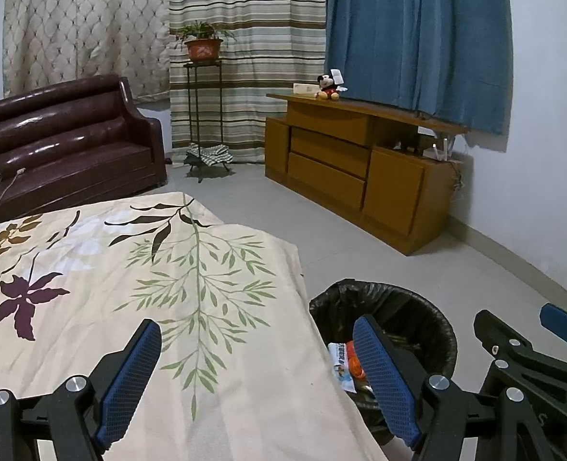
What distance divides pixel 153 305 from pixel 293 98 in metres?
1.695

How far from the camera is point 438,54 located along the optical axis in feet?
4.438

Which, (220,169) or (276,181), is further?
(220,169)

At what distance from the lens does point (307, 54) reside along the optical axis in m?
2.137

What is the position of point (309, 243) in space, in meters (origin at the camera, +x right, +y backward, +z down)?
(0.134, -1.528, 0.067)

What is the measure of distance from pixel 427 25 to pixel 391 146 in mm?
919

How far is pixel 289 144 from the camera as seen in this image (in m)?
1.995

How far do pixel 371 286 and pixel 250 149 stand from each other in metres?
2.242

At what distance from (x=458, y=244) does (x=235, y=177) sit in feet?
5.639

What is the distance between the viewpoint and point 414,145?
148.6cm

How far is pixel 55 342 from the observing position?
20.9 cm

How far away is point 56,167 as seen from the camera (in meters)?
1.567

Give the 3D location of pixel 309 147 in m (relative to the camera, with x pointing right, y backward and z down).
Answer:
(0.169, -1.830, -0.526)

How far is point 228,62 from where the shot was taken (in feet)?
7.197

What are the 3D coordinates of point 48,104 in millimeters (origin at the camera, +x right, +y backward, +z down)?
(-1826, -1640, -1049)

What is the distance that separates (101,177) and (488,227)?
2.483m

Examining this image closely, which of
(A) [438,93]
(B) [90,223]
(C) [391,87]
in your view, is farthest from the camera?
(C) [391,87]

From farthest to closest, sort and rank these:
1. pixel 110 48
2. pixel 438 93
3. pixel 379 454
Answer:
pixel 110 48
pixel 438 93
pixel 379 454

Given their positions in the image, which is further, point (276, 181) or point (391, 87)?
point (276, 181)

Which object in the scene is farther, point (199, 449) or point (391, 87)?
point (391, 87)

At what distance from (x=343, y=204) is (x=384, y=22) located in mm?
1325

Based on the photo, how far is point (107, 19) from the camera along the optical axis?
5.688 feet

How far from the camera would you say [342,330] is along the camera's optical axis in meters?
0.475
